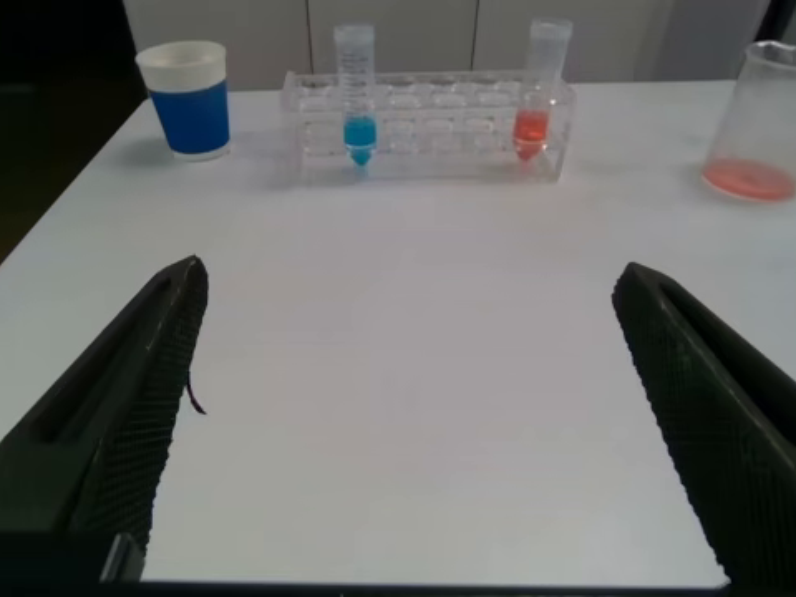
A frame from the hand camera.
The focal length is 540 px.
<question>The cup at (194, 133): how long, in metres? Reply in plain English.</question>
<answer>0.11 m or so.</answer>
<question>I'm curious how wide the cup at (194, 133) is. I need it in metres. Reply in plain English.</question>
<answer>Around 0.06 m, I'd say.</answer>
